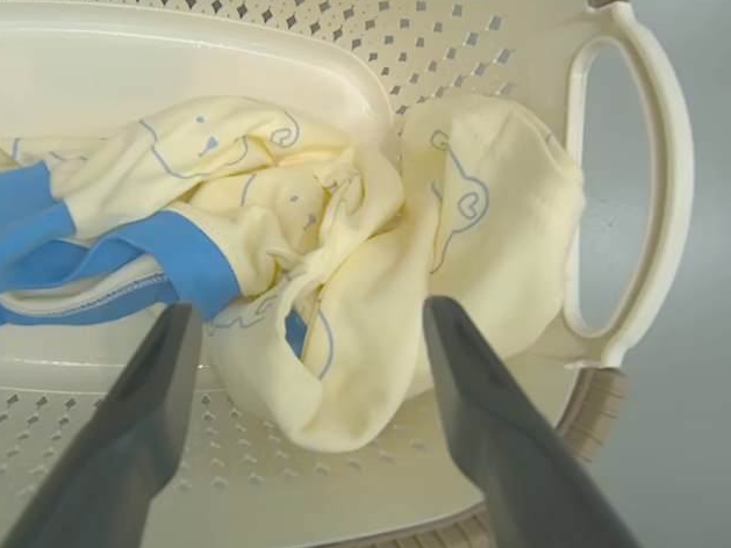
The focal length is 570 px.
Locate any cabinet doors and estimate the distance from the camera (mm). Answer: Cabinet doors not found.
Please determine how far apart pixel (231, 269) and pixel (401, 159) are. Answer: 81 mm.
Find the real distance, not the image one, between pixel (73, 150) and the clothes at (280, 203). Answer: 82 mm.
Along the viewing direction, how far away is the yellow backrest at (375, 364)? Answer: No yellow backrest visible.
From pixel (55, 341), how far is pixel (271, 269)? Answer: 97 mm.
